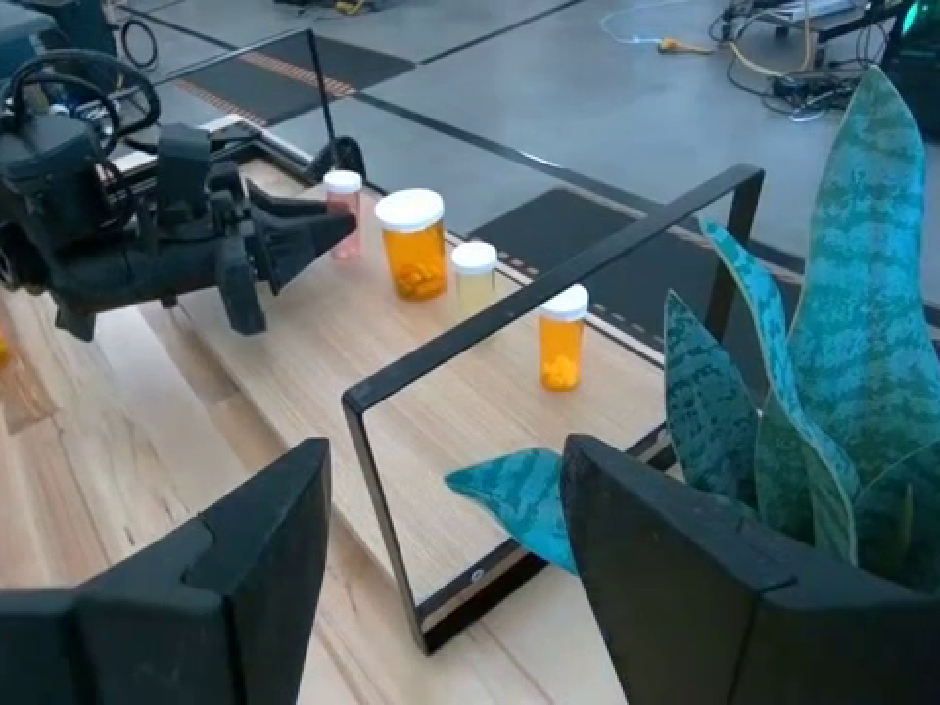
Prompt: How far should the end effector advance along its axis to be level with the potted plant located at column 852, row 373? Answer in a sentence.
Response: In the gripper's forward direction, the gap from the tips to the potted plant located at column 852, row 373 measures 8.7 centimeters.

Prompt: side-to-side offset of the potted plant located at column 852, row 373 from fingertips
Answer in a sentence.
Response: For the fingers to line up with the potted plant located at column 852, row 373, the hand should shift 13.6 centimeters right.

